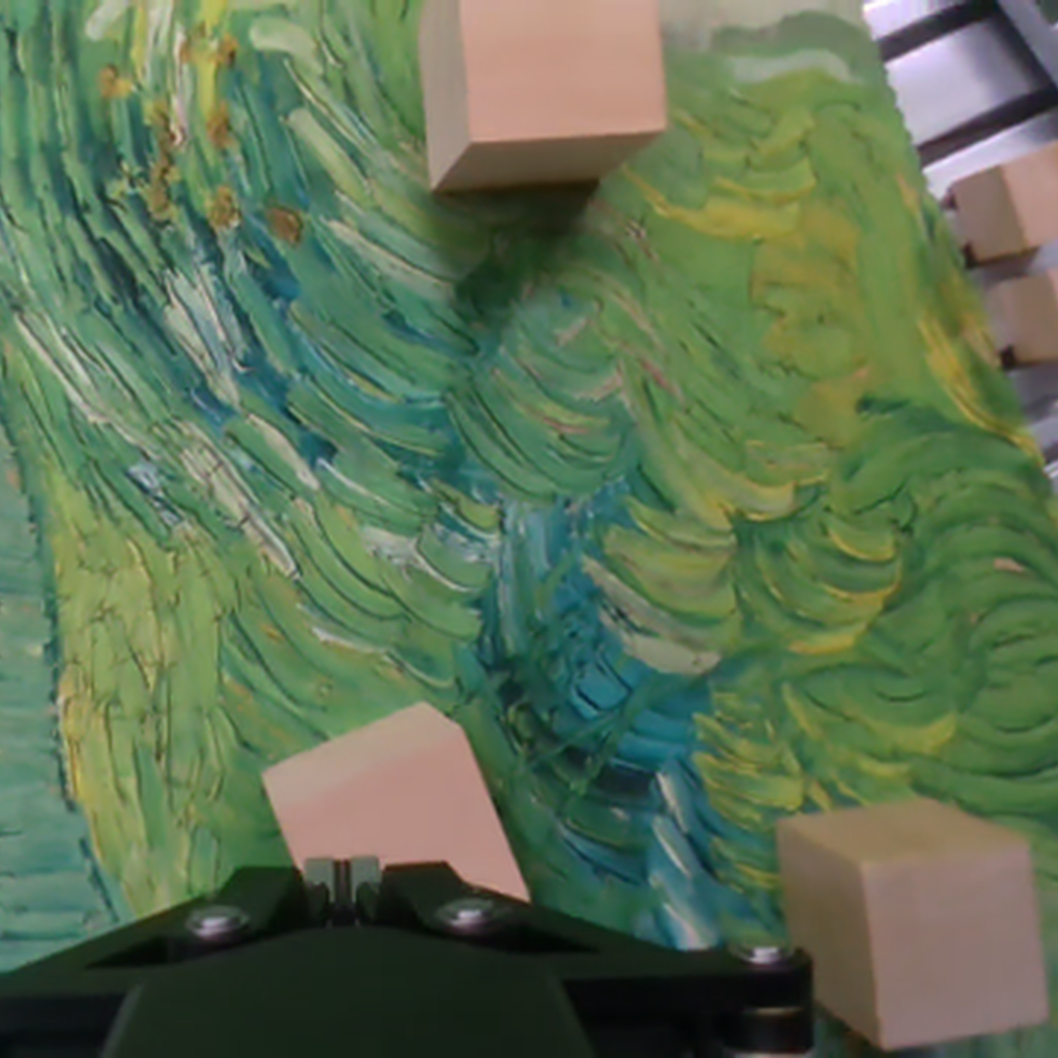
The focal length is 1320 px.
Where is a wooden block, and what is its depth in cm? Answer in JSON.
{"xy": [909, 886], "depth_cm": 40.8}
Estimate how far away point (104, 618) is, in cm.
42.6
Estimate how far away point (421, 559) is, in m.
0.442
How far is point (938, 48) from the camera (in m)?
0.474
